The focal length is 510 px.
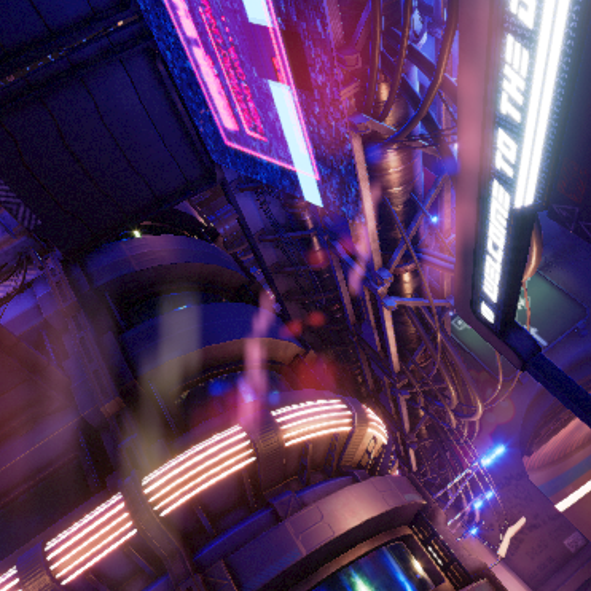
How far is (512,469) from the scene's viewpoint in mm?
27746

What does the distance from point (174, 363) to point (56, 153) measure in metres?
5.02

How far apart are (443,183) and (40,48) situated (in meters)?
7.88

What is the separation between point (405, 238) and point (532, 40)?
7468 millimetres

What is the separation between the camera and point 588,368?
32305mm

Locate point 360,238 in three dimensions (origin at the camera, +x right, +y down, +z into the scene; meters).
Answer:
(1.60, -1.39, 12.25)

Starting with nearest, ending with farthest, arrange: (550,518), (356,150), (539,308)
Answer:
(356,150) < (550,518) < (539,308)

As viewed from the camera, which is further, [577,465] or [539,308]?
[577,465]

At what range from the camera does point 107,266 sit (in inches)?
503

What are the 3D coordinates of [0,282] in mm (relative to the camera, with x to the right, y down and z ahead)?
(-6909, -306, 12325)

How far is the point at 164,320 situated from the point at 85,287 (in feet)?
7.46

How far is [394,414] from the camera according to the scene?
19.2 meters

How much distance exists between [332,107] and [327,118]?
0.29 metres

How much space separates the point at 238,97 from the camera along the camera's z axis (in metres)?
9.25

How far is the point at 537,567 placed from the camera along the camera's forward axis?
81.8 ft

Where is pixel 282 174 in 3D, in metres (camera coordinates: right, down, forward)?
(-0.23, -2.44, 10.26)

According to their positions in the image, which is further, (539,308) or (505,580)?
(539,308)

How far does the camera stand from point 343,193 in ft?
30.6

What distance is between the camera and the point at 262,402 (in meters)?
10.2

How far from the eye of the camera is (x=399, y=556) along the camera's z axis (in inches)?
370

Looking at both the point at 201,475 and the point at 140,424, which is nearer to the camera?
the point at 201,475

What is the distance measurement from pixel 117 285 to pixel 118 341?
189cm

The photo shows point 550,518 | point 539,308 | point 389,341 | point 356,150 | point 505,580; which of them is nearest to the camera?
point 356,150
